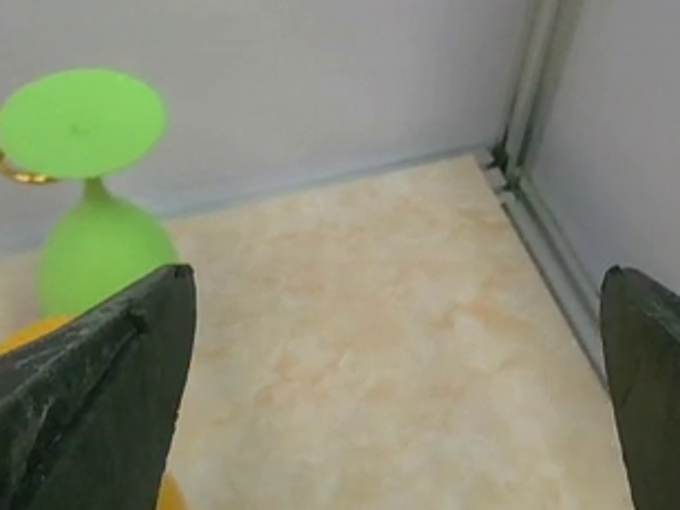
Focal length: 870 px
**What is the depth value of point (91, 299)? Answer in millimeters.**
Around 462 millimeters

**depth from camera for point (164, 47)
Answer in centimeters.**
Around 63.0 centimeters

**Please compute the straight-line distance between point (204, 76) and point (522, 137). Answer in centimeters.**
Around 30.6 centimeters

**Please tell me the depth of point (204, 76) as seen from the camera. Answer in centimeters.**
Around 66.0 centimeters

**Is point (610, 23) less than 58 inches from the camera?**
Yes

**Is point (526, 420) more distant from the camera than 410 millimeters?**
Yes

